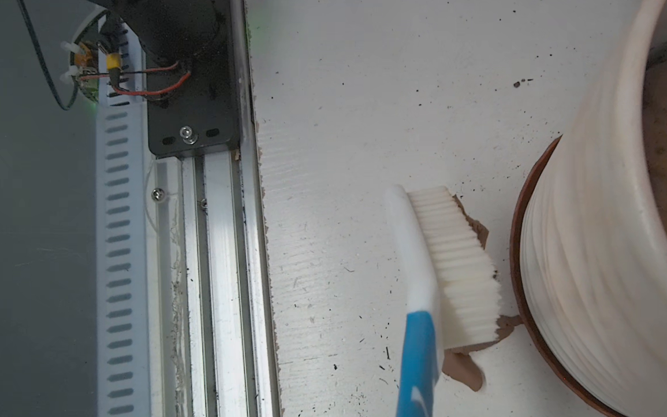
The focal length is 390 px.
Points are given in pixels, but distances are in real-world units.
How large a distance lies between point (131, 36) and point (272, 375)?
28.9 centimetres

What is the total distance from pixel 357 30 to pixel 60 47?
254 mm

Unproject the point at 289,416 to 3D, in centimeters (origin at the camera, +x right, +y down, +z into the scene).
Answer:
(-3.0, 13.6, 25.9)

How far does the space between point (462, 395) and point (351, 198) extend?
15.5 centimetres

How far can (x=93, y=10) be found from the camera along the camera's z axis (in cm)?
39.0

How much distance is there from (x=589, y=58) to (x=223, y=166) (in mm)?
300

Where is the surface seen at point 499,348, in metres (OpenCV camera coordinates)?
(0.116, 0.091, 0.248)

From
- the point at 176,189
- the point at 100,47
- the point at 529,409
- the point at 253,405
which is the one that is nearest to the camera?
the point at 529,409

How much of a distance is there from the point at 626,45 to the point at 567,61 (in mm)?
228

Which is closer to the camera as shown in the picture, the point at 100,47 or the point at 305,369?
the point at 305,369

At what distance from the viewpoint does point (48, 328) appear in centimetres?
30.7

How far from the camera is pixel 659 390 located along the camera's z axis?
10.8cm

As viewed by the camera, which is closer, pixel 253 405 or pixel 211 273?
pixel 253 405

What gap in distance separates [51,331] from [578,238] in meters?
0.353

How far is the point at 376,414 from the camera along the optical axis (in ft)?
0.818

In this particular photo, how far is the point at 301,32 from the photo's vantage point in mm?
353

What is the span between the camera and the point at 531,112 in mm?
298

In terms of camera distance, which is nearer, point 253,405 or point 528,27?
point 253,405

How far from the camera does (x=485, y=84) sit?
0.312 m

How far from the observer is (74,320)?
306mm

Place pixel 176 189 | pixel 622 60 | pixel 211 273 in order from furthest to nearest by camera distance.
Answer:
pixel 176 189 > pixel 211 273 > pixel 622 60

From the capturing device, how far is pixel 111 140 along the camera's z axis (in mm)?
348

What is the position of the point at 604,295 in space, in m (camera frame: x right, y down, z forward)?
(0.087, 0.026, 0.113)
